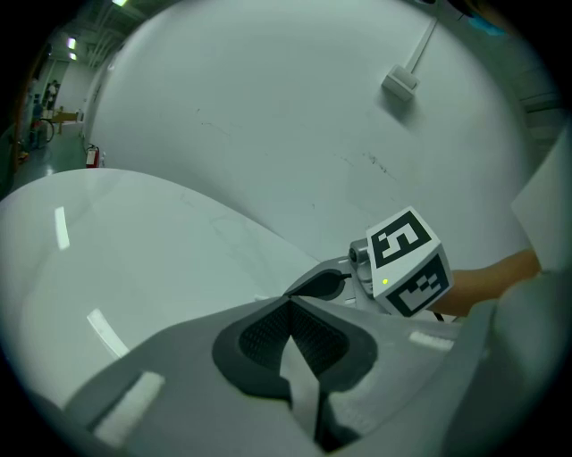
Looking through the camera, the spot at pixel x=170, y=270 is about 13 centimeters away.
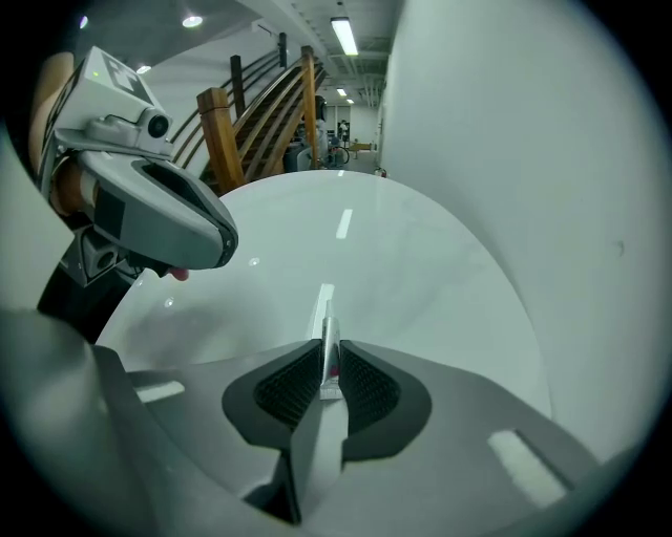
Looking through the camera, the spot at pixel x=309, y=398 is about 9 centimeters away.
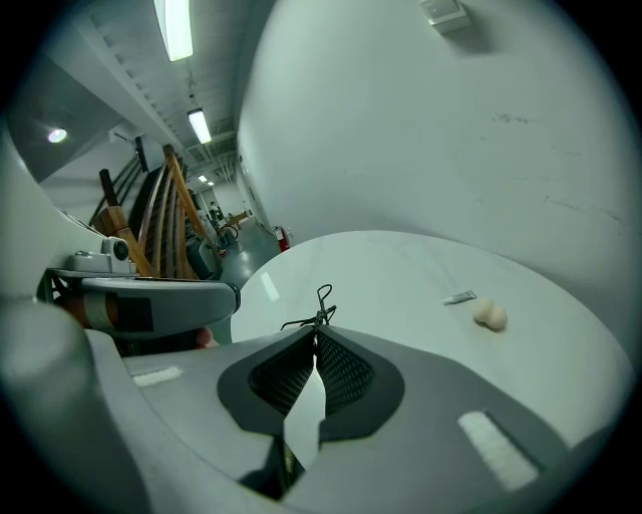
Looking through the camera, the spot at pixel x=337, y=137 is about 53 centimeters away.
